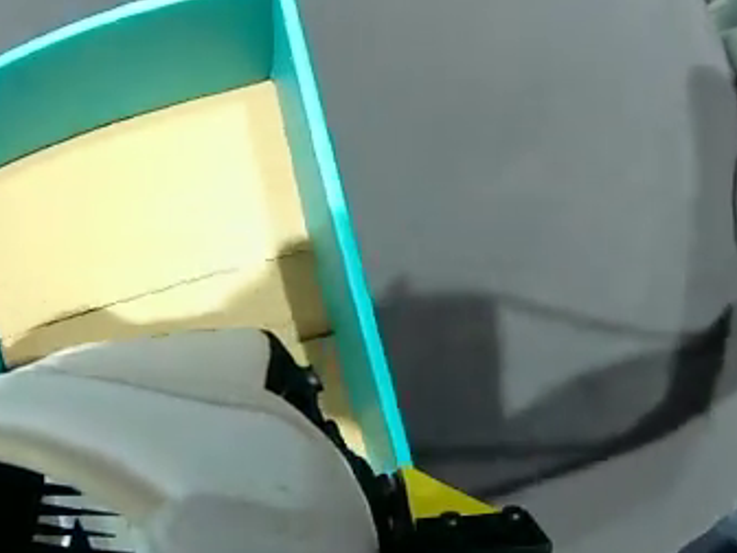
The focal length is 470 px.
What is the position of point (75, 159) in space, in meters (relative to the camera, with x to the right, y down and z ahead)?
(-0.237, -0.098, 0.314)

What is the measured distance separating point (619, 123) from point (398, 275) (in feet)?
0.940

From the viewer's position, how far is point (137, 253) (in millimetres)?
323

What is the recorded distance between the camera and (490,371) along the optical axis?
14.91 inches

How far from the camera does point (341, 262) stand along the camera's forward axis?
0.228 metres

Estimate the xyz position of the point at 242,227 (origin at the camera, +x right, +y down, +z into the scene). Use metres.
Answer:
(-0.094, -0.037, 0.338)

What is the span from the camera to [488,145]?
383 millimetres

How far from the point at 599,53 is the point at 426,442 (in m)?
0.428

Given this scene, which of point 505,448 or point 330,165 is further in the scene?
point 505,448

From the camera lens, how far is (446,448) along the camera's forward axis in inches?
14.59

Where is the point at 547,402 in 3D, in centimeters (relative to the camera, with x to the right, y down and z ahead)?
(16.2, 11.4, 38.9)

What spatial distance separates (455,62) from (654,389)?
385 mm

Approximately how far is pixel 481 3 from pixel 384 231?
0.825 ft

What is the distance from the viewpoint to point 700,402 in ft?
1.410

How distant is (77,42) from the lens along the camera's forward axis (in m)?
0.201

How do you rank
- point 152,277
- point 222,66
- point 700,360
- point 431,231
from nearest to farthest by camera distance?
1. point 222,66
2. point 152,277
3. point 431,231
4. point 700,360

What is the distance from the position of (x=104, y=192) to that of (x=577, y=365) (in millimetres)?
435

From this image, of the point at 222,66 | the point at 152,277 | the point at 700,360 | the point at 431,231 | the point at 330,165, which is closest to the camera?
the point at 330,165

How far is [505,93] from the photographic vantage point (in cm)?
38.7

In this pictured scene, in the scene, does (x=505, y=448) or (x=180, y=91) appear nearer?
(x=180, y=91)

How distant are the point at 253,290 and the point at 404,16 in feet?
0.897

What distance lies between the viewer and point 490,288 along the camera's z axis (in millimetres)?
380

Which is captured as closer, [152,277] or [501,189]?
[152,277]
